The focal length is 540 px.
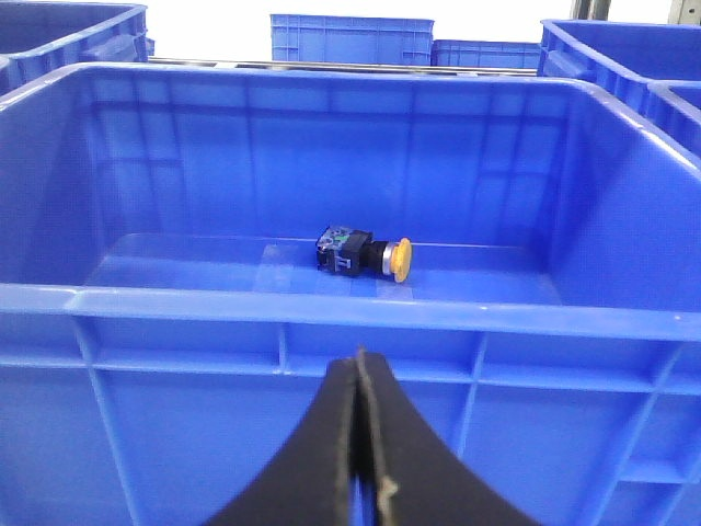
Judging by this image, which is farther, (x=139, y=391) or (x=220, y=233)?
(x=220, y=233)

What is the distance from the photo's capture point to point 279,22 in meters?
1.384

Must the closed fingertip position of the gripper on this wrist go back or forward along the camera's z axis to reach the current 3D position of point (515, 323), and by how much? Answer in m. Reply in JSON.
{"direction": "forward", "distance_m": 0.057}

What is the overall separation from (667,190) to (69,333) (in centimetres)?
31.7

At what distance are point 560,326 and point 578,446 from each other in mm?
69

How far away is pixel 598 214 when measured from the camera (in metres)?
0.399

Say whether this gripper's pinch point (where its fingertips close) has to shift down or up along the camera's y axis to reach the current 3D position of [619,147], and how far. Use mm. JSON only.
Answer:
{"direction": "up", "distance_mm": 103}

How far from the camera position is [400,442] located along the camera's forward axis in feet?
0.261

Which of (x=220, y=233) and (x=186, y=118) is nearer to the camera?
(x=186, y=118)

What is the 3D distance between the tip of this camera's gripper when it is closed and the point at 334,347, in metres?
0.071

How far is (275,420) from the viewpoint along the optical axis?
21.1 cm

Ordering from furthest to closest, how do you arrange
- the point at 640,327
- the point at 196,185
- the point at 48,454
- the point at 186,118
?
the point at 196,185 > the point at 186,118 > the point at 48,454 > the point at 640,327

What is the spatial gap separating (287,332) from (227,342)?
22 mm

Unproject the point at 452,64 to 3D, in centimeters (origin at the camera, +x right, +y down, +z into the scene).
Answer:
(27.0, -47.5, 138.5)

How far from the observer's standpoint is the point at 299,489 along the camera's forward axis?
69 mm

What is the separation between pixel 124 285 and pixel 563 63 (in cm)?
51.1

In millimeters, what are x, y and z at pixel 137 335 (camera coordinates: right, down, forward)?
(-72, 29, 186)

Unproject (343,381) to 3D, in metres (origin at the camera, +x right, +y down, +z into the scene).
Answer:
(-0.001, 0.024, 0.099)

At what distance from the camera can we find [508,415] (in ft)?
0.665

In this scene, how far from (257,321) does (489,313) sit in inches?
2.97

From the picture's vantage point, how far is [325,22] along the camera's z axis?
4.519 feet

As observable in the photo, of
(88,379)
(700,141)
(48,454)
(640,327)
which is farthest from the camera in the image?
(700,141)

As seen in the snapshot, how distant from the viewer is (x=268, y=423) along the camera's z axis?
212mm

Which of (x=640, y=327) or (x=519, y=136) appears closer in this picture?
(x=640, y=327)

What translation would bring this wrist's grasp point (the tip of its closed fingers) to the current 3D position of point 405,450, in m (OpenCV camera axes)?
(0.005, -0.003, -0.039)

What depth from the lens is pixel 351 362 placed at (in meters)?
0.109

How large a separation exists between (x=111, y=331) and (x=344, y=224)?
1.112ft
